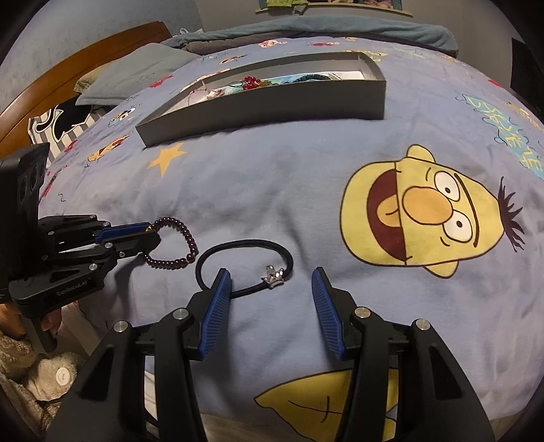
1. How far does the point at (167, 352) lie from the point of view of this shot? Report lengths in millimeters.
Maybe 52 mm.
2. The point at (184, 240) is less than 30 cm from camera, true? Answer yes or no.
Yes
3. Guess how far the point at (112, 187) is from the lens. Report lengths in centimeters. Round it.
About 20 cm from the camera.
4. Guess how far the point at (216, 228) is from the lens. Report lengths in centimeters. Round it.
Depth: 15 cm.
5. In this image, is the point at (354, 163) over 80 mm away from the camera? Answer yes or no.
Yes
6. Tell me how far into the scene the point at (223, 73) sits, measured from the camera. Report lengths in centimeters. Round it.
Approximately 30 cm.
